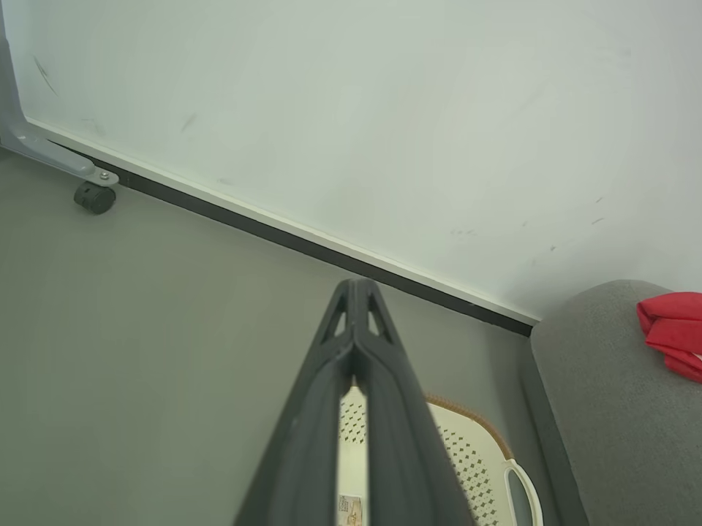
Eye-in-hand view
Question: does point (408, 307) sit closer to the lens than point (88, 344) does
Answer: no

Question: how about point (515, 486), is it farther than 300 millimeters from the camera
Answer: yes

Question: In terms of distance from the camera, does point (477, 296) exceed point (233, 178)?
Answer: yes

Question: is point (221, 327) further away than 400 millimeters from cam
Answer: yes

